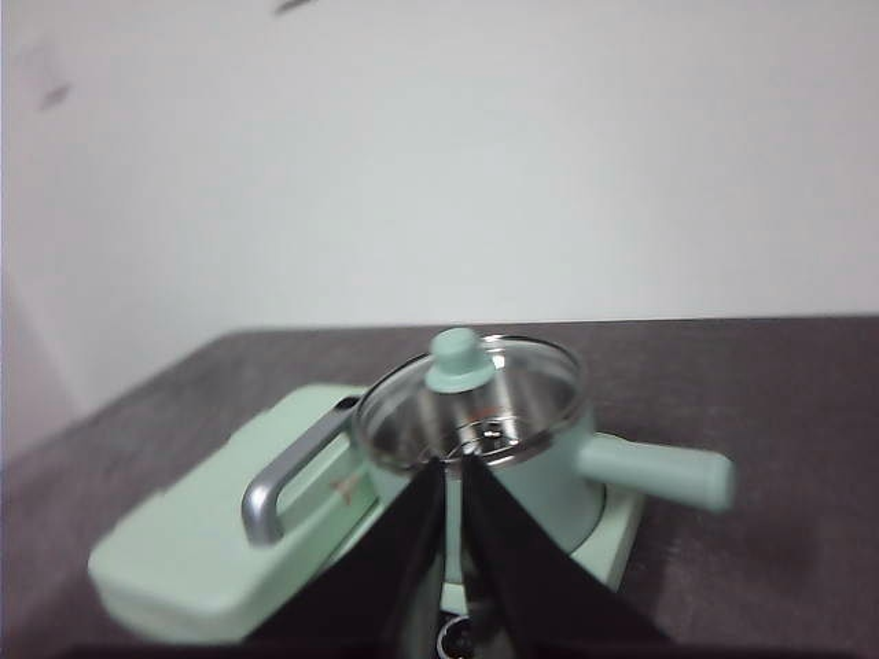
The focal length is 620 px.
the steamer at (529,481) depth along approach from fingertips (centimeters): 19.3
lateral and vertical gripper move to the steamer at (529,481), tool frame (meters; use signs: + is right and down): (+0.045, +0.138)
